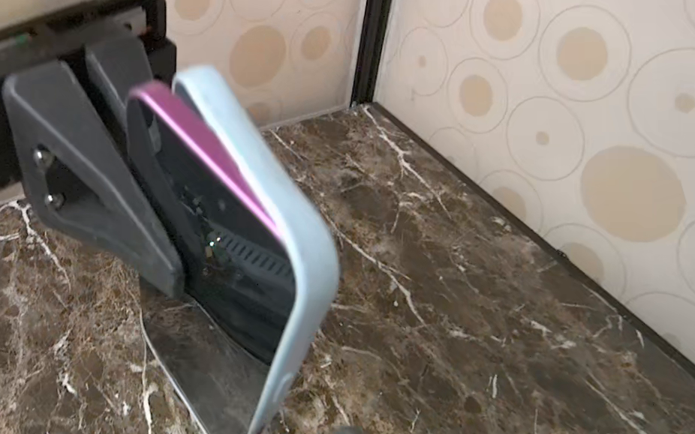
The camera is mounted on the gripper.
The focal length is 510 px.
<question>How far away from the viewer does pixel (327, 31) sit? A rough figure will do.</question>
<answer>about 88cm</answer>
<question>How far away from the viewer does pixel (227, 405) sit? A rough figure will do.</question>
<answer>about 18cm</answer>
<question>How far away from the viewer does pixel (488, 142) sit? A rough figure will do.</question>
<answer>about 82cm</answer>
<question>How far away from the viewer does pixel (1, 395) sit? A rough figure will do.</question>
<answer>about 46cm</answer>
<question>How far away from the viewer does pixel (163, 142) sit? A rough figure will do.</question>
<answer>about 12cm</answer>
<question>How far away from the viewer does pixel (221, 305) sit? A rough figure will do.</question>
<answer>about 14cm</answer>
